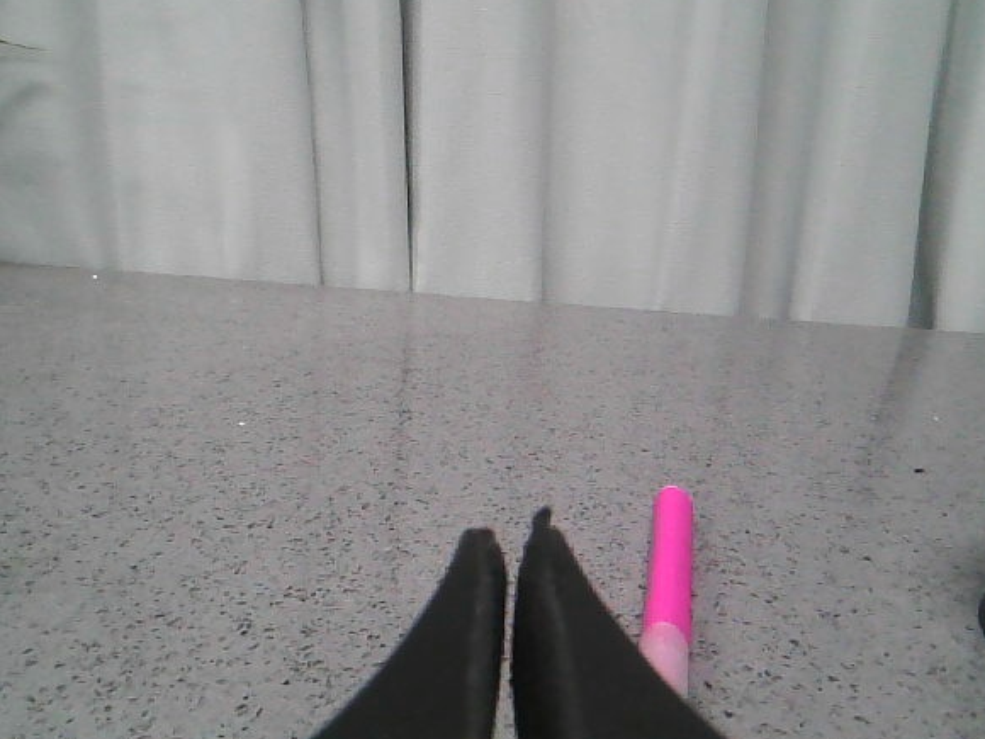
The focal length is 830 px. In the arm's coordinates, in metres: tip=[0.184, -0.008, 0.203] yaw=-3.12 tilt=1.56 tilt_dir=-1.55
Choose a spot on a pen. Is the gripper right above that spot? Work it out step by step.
Pen: at (668, 585)
Where the gripper would land: below the picture
Offset right in the picture ≈ 0.061 m
Offset up in the picture ≈ 0.138 m
Picture right, in the arm's axes = (cos(yaw), sin(yaw)) = (cos(-3.12), sin(-3.12)) = (-1.000, -0.022)
Picture up, in the arm's axes = (-sin(yaw), cos(yaw)) = (0.022, -1.000)
Move = offset right × picture right + offset up × picture up = 0.061 × (-1.000, -0.022) + 0.138 × (0.022, -1.000) = (-0.058, -0.139) m
Goal = tip + move = (0.184, -0.008) + (-0.058, -0.139) = (0.126, -0.147) m
Distance to move = √((-0.058)² + (-0.139)²) = 0.151 m
Lined up (within 0.02 m)? 0.151 ≥ 0.02, so no
